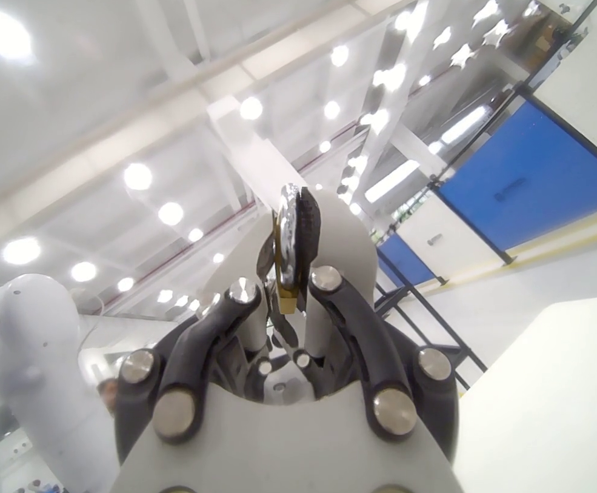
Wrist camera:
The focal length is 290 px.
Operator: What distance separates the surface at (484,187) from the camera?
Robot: It's roughly 109.4 inches from the lens.
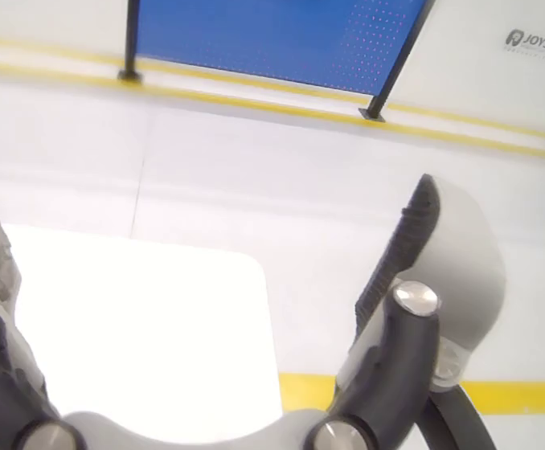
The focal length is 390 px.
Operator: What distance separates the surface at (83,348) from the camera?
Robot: It's roughly 14.1 inches from the lens.
